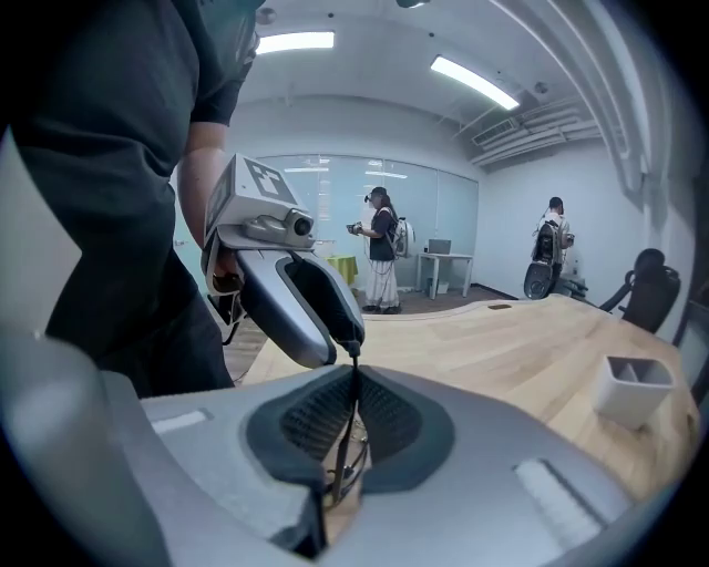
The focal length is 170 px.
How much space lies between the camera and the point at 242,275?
0.108m

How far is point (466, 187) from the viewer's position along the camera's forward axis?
2.923m

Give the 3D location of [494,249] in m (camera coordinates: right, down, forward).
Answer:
(2.922, -0.673, 2.900)

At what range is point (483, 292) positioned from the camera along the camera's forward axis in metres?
3.108

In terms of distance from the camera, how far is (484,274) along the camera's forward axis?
318.2 centimetres

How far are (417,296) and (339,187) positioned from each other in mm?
2396

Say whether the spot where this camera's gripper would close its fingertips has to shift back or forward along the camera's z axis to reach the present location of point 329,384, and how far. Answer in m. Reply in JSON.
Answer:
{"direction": "back", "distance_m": 0.024}

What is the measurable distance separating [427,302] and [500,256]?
1969 mm

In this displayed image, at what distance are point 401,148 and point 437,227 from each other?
5.480 ft

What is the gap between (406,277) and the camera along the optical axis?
3.268 metres

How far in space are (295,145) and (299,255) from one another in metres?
3.336

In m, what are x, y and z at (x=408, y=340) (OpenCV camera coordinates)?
(0.109, 0.124, 0.331)

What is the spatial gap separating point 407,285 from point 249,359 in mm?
2922

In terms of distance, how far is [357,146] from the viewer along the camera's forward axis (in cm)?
248.4

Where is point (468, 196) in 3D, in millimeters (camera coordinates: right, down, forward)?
(2414, -1836, 2979)

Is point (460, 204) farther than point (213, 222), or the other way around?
point (460, 204)

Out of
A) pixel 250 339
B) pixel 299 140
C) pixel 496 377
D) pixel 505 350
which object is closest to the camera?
pixel 496 377

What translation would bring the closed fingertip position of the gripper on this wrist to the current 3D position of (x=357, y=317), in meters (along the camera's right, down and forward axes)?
(0.008, -0.024, 0.027)

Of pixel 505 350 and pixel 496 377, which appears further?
pixel 505 350

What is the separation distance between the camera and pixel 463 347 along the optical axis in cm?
29.2

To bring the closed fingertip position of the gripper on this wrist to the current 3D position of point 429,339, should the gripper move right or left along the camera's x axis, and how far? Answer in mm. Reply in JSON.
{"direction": "right", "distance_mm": 163}

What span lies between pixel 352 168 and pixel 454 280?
293.1 centimetres

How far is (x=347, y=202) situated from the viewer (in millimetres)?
2746

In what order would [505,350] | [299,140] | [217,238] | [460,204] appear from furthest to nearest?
1. [460,204]
2. [299,140]
3. [505,350]
4. [217,238]

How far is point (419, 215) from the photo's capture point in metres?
2.975

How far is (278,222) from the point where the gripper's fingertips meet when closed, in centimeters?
13.2
